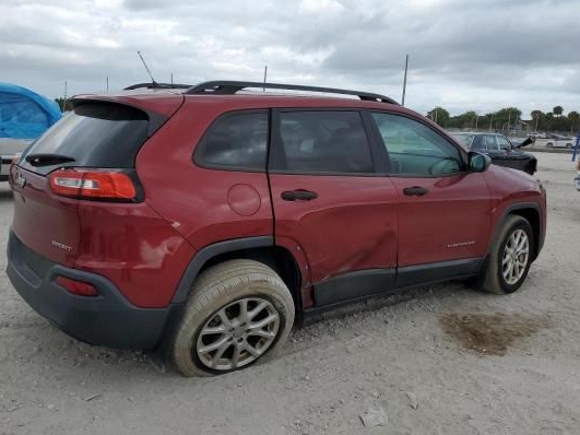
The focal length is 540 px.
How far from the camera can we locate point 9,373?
2.94m

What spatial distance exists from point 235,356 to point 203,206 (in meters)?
0.91

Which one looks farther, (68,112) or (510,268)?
(510,268)

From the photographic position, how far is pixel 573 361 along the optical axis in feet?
11.2

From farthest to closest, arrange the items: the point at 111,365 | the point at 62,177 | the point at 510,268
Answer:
the point at 510,268, the point at 111,365, the point at 62,177

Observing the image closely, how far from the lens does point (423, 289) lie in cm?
465

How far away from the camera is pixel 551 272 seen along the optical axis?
17.7 feet

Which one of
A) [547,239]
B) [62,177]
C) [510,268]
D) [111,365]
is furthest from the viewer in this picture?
[547,239]

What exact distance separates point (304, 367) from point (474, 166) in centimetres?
205

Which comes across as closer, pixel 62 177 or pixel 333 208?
pixel 62 177

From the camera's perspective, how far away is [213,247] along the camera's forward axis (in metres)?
2.74

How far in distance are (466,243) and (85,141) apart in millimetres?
2821

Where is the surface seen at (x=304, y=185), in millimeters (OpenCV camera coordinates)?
(80, -184, 3068)

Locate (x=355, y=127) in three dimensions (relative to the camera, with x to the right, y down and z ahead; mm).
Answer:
(422, -583, 3483)

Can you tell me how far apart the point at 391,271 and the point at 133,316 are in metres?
1.76

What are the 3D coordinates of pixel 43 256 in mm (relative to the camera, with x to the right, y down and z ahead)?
(-1296, 204, 2775)

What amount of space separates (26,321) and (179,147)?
73.6 inches

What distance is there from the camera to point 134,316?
260 centimetres

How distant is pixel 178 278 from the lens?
2659 mm

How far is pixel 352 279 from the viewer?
3.40 metres

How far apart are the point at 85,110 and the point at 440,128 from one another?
2484mm

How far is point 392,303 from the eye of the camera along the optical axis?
4269 mm

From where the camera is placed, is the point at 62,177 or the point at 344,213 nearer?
the point at 62,177
